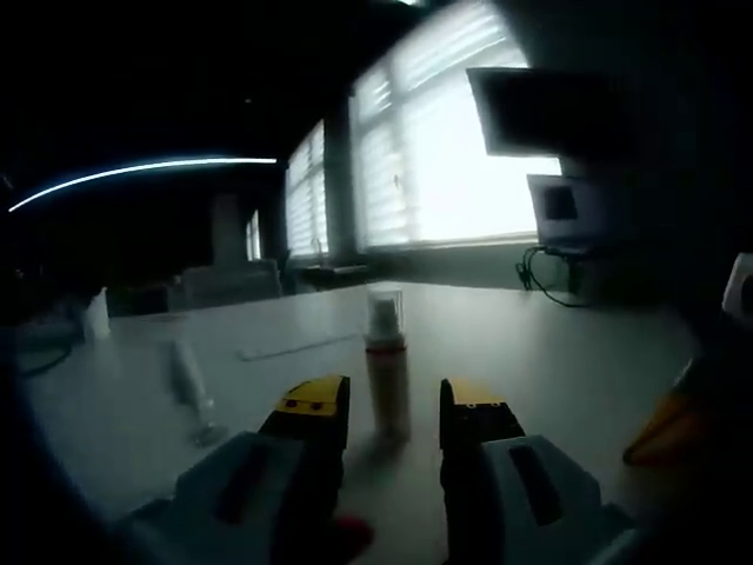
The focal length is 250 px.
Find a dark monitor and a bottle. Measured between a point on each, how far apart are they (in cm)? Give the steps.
Dark monitor: pixel (534, 111), depth ~ 60.0 cm
Bottle: pixel (385, 336), depth ~ 16.0 cm
Difference in the image plane ~ 77.2 cm
Depth difference = 60.0 - 16.0 = 44.0 cm
Straight-line distance = sqrt(difference in the image plane**2 + depth difference**2) = sqrt(77.2**2 + 44.0**2) = 88.9 cm
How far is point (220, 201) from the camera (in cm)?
385.7
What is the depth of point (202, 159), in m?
2.595
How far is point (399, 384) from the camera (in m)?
0.161
